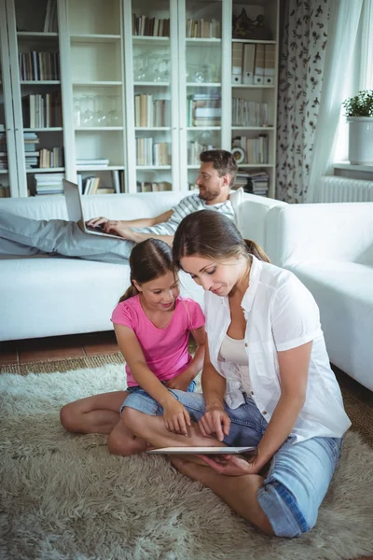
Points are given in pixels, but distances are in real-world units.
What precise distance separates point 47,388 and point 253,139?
321 cm

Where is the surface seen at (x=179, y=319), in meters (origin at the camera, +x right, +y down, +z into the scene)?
(-0.02, 0.12, 1.82)

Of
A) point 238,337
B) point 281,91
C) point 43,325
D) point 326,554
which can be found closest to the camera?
point 326,554

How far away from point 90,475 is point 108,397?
278 millimetres

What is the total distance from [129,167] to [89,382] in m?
2.59

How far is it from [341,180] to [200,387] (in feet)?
7.19

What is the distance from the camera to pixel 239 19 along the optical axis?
4.63m

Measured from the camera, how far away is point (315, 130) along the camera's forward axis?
13.9ft

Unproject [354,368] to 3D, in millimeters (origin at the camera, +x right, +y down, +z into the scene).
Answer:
(588, 308, 2115)

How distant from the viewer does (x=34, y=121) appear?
14.3ft

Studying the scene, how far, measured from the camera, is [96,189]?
4.63 meters

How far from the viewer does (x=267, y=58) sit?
4707 millimetres

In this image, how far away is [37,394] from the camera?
2.19 m

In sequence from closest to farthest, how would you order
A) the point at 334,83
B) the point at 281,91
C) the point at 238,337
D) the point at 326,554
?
the point at 326,554 → the point at 238,337 → the point at 334,83 → the point at 281,91

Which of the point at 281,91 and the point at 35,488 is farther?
the point at 281,91

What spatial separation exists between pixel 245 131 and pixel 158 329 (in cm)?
340

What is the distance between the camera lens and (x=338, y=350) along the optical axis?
7.27ft

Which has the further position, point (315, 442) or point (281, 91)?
point (281, 91)

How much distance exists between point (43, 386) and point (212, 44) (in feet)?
10.7

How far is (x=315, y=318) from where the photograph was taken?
4.62 ft

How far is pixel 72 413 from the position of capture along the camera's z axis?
1.85 metres

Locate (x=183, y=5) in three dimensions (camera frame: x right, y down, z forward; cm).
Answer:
(-2, -202, 445)

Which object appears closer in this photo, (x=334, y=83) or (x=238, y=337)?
(x=238, y=337)
